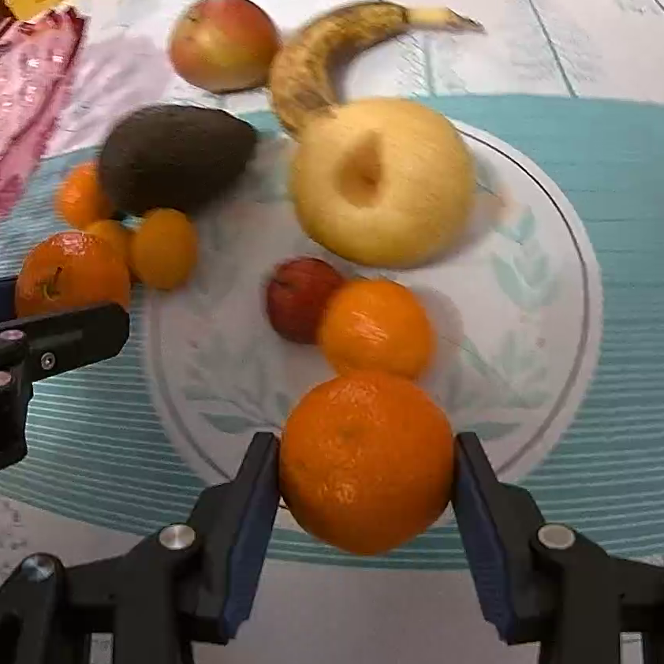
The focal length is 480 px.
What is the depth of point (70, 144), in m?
0.29
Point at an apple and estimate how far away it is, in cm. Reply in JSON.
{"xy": [225, 41], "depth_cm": 23.0}
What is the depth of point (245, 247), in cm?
21.9
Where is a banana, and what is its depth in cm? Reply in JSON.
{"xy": [304, 94], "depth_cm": 22.2}
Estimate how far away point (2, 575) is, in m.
0.17
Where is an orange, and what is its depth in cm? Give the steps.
Position in the image: (369, 446)
Edges: (279, 463), (453, 463)
Apparent span = 453 - 279 = 174 px
Actual span ≈ 3.9 cm
Depth = focal length × actual span / apparent span = 480 × 3.9 / 174 = 10.8 cm
